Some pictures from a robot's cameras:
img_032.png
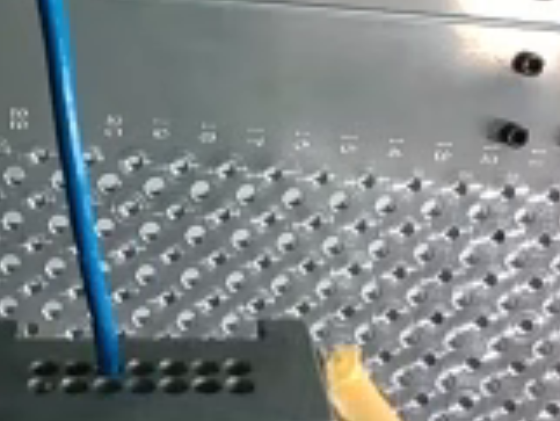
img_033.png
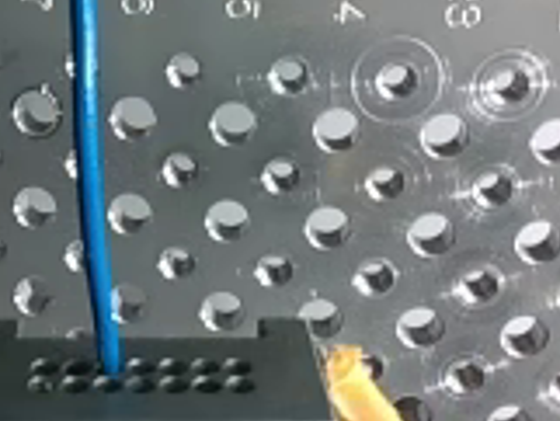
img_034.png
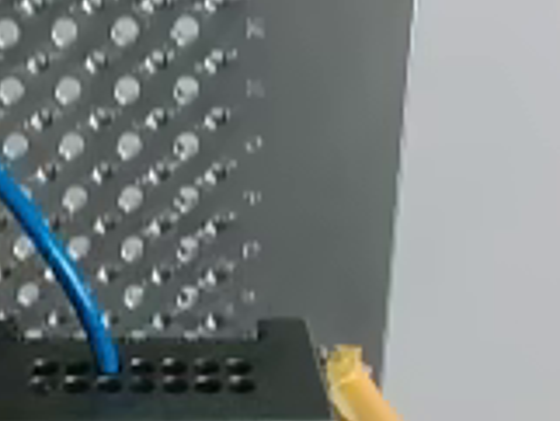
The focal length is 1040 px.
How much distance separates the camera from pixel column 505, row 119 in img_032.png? about 18.1 inches
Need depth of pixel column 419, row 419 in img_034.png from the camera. about 16.8 inches
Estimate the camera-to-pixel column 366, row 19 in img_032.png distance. about 17.3 inches
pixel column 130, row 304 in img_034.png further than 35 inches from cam no
